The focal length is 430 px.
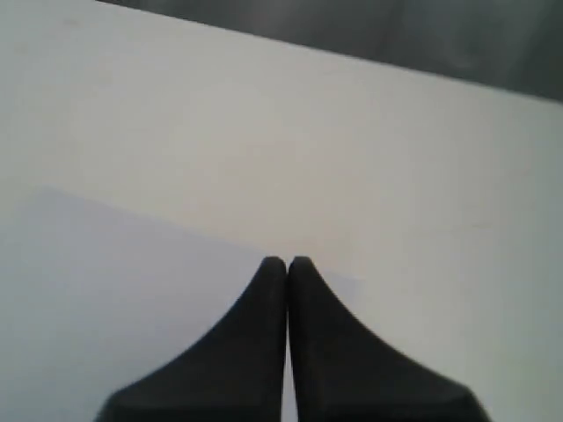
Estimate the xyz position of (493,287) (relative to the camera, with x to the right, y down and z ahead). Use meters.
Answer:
(0.170, 0.075, 0.347)

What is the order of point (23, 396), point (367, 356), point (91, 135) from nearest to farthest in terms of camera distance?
point (367, 356) → point (23, 396) → point (91, 135)

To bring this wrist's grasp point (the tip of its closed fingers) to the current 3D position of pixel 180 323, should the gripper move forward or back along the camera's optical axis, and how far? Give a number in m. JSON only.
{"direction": "forward", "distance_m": 0.196}

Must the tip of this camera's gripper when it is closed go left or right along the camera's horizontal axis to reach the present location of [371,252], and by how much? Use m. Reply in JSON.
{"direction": "right", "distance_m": 0.074}

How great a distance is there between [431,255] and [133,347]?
0.791 feet

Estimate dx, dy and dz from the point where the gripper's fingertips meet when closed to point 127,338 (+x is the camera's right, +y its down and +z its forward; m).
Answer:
(-0.109, 0.068, 0.187)

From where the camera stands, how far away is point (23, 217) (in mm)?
365

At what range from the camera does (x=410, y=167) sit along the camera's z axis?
41.6cm

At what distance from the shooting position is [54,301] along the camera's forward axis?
1.053 feet

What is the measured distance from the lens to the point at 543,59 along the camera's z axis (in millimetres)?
568

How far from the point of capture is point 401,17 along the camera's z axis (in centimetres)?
58.9

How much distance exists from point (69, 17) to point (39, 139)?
0.21 meters

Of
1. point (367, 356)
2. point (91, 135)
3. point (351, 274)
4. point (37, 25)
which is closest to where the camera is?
point (367, 356)

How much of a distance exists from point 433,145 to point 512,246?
121 millimetres

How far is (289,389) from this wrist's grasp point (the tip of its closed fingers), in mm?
201

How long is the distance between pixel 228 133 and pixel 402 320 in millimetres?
238

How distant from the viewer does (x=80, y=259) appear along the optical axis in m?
0.34

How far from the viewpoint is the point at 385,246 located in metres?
0.36

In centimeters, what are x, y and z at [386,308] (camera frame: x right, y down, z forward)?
(8.1, 8.8, 33.3)

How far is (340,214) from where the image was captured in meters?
0.38

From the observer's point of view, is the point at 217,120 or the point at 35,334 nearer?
the point at 35,334

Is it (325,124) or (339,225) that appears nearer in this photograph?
(339,225)

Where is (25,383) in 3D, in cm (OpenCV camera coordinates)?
(-16.6, 12.4, 28.4)

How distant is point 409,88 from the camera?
19.08 inches

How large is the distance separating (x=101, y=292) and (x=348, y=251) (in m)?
0.20

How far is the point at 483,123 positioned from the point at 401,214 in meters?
0.16

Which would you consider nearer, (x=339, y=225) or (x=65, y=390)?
(x=65, y=390)
